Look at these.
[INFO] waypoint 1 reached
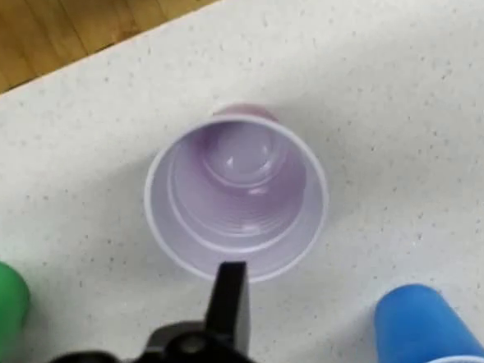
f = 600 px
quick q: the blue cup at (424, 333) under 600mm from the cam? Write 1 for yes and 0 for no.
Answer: 1
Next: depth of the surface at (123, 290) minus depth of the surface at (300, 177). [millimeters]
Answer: About 60mm.
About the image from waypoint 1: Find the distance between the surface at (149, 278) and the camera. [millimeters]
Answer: About 450mm.
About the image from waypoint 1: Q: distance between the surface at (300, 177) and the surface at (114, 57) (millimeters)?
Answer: About 143mm.
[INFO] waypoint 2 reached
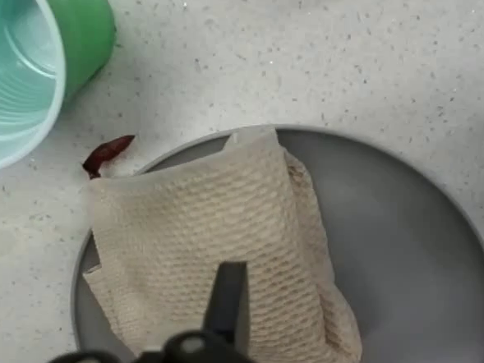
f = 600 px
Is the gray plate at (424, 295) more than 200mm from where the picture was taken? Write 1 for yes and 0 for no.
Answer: 1
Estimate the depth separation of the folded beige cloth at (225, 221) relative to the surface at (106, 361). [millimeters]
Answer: About 170mm.
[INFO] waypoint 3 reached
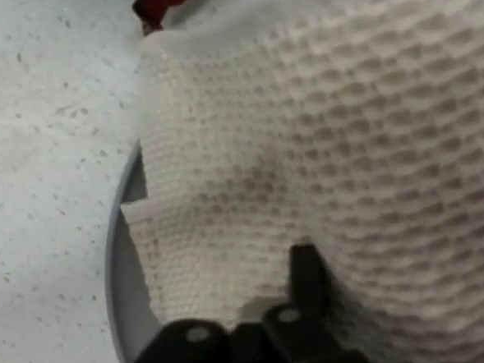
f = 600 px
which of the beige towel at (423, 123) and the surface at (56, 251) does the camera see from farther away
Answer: The surface at (56, 251).
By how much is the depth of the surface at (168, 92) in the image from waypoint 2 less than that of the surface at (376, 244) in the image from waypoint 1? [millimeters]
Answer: 93mm.
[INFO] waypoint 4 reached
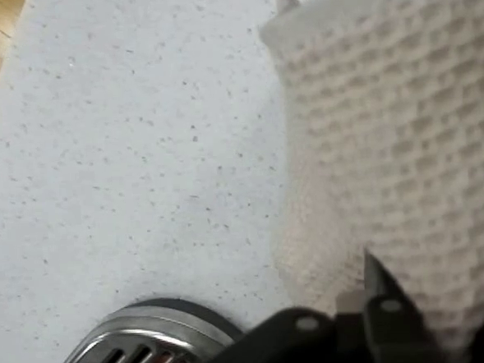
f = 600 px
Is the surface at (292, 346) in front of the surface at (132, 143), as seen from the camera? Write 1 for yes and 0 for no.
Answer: 1
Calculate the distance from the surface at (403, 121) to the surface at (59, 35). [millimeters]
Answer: About 250mm.
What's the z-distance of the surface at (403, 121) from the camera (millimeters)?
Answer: About 126mm.
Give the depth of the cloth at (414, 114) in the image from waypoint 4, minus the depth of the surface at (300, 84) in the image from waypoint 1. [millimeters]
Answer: -276mm.
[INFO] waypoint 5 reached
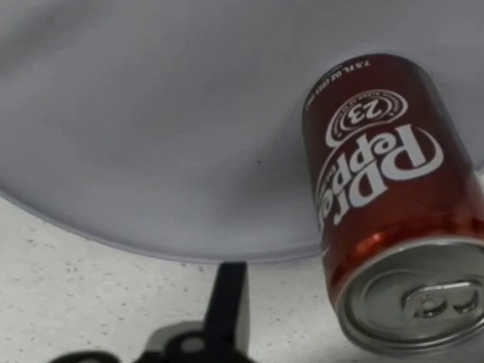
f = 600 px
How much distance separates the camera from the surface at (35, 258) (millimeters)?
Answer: About 311mm.
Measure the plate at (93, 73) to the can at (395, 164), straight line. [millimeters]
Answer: About 127mm.
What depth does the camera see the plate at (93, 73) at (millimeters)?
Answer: About 243mm.
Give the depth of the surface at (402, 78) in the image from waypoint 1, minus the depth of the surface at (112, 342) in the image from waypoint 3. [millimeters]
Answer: 132mm.
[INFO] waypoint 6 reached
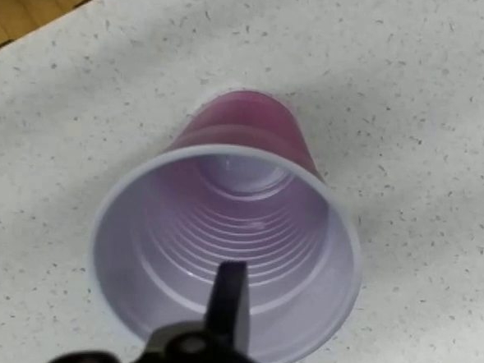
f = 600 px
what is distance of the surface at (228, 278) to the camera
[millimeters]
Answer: About 146mm.
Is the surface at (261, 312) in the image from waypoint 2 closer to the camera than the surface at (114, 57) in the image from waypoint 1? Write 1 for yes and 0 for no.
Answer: 1
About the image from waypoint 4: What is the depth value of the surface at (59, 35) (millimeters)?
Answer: About 331mm.
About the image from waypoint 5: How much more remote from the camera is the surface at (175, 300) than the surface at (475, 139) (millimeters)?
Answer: About 81mm.
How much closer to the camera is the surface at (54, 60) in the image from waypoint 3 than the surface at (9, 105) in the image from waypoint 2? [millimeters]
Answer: 72mm.
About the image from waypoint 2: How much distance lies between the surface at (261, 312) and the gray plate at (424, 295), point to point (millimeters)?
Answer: About 131mm.
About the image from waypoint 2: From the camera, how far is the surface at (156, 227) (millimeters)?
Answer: About 309mm.
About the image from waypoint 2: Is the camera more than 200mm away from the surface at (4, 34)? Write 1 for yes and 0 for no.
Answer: 1
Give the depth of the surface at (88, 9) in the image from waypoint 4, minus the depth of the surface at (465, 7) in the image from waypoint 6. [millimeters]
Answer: 45mm.
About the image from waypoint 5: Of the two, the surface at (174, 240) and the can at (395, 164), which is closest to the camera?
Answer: The can at (395, 164).
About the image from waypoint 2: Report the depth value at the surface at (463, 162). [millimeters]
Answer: About 337mm.
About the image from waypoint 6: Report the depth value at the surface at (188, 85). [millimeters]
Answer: About 299mm.
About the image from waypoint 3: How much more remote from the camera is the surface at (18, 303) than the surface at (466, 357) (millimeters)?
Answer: About 145mm.
